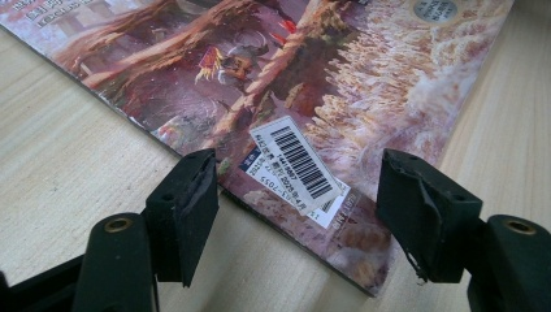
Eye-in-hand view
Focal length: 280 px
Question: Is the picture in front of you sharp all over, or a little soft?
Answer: A little soft

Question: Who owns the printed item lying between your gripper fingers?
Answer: I can't tell who owns it from the photo.

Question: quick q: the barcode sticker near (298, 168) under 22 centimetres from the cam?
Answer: yes

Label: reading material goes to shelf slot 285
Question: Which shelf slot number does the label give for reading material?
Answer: The label gives shelf slot 285.

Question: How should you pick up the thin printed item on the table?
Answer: Grip it gently by an edge so that the pages or cover don't crease or tear.

